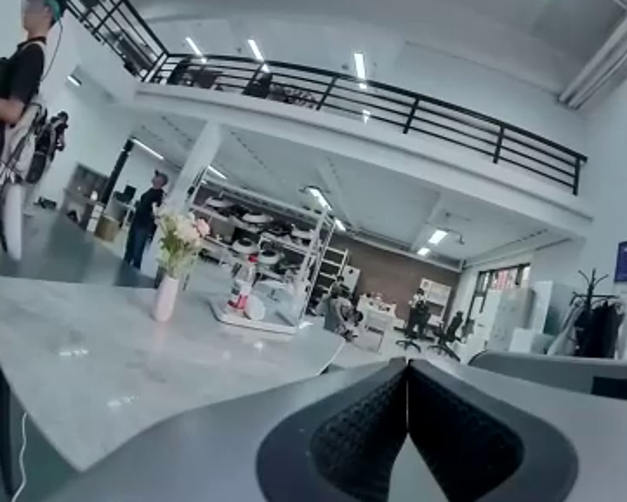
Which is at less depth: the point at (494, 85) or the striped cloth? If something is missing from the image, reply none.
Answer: none
camera to the point at (410, 287) distance pls
Measure in feet. Round it.
Answer: From the viewpoint of this photo, the point at (410, 287) is 19 feet away.
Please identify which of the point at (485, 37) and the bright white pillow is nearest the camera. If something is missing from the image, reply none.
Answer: none
